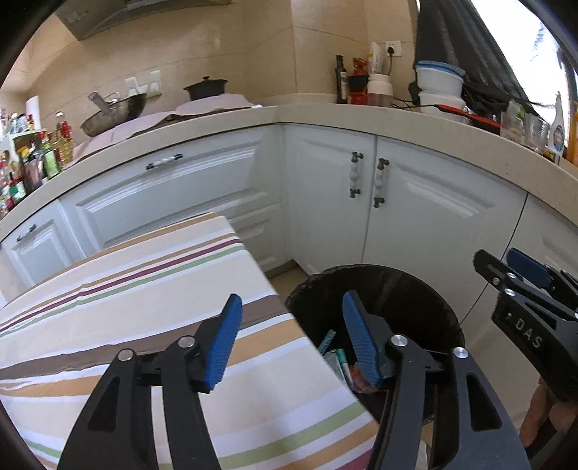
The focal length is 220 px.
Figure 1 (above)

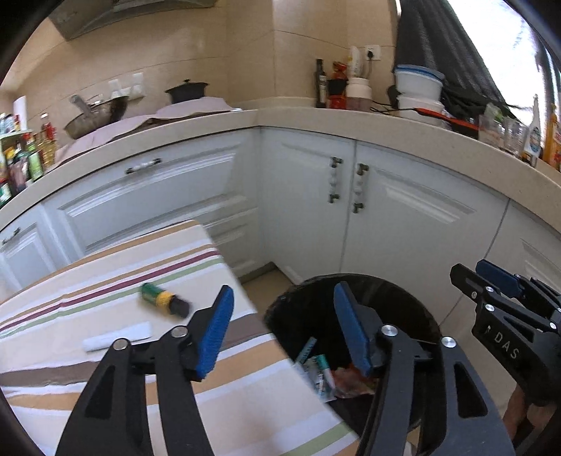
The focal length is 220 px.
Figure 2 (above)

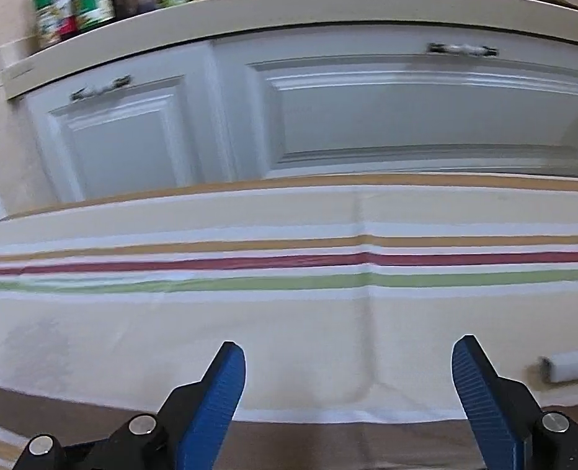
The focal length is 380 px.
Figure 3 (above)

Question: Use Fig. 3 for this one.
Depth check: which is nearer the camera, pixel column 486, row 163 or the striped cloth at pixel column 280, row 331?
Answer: the striped cloth at pixel column 280, row 331

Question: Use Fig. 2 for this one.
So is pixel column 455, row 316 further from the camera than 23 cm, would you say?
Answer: yep

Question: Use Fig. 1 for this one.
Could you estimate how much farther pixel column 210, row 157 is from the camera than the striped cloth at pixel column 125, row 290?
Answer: about 39.6 cm

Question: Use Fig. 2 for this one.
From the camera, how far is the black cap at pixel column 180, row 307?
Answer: about 19.6 cm

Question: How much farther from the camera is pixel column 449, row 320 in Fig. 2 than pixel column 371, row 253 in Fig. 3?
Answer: 9.8 cm

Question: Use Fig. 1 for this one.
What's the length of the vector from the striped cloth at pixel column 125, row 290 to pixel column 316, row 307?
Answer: about 29.7 cm

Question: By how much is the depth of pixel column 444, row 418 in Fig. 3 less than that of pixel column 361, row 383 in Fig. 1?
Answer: 18.1 cm

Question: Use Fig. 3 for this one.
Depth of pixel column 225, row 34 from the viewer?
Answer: about 52.3 cm

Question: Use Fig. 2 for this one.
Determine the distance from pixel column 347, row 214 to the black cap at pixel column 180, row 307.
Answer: about 45.1 cm

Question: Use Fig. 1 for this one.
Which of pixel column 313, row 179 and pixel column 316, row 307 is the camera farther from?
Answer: pixel column 313, row 179

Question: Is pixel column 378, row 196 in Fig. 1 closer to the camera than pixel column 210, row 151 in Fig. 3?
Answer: yep

